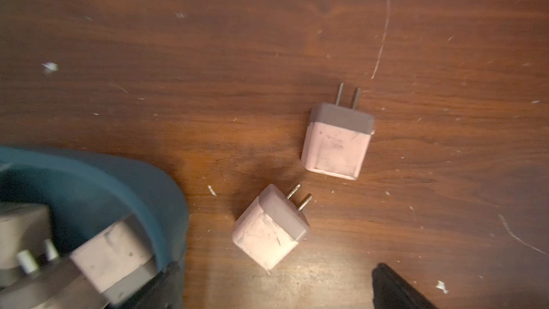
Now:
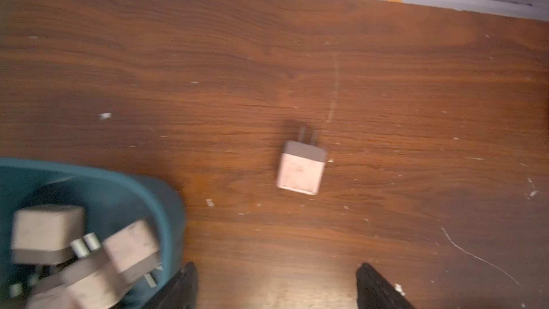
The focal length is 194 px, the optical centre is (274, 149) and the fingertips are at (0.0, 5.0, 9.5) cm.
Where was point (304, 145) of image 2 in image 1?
[346, 111]
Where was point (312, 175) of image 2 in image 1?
[355, 154]
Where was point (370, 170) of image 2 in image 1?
[421, 145]
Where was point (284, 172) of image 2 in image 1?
[316, 150]
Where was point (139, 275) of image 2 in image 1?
[126, 294]
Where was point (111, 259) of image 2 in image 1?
[85, 276]
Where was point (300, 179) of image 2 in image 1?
[337, 159]
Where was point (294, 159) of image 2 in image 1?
[331, 131]
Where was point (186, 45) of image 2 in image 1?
out of view
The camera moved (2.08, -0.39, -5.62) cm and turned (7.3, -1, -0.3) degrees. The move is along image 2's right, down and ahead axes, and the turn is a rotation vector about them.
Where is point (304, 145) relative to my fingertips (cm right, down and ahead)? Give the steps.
Same point in image 1: (346, 111)
Lens distortion: small
With the camera's turn undone = (346, 111) rotated by (-7.3, 1, 0.3) degrees = (349, 136)
Parallax in x = 349 - 304 = 45 px
Pixels from centre = 349 - 274 = 75 px
Depth = (focal length * move right - pixels from centre * move ahead) / parallax = (194 * 2.08 - 75 * (-5.62)) / 45 = (403.52 - (-421.5)) / 45 = 825.02 / 45 = 18.3 cm
Right of the camera = (x - centre x) * depth / focal length = (304 - 274) * 18.3 / 194 = 2.8 cm
Down from the camera = (y - centre y) * depth / focal length = (145 - 149) * 18.3 / 194 = -0.4 cm
From the fingertips = (right, down, depth) - fingertips = (2.8, -0.4, 18.3) - (0.0, 5.0, 9.5) = (2.8, -5.4, 8.8) cm
Between the fingers? no
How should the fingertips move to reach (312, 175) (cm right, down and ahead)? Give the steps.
Same point in image 1: (355, 154)
Lens distortion: small
With the camera's turn undone = (355, 154) rotated by (-7.3, 1, 0.3) degrees = (360, 180)
Parallax in x = 360 - 312 = 48 px
Pixels from centre = 360 - 274 = 86 px
Depth = (focal length * move right - pixels from centre * move ahead) / parallax = (194 * 2.08 - 86 * (-5.62)) / 48 = (403.52 - (-483.32)) / 48 = 886.84 / 48 = 18.5 cm
Right of the camera ~ 3.7 cm
Down from the camera ~ 2.3 cm
From the fingertips = (right, down, depth) - fingertips = (3.7, 2.3, 18.5) - (0.0, 5.0, 9.5) = (3.7, -2.7, 9.0) cm
Between the fingers? no
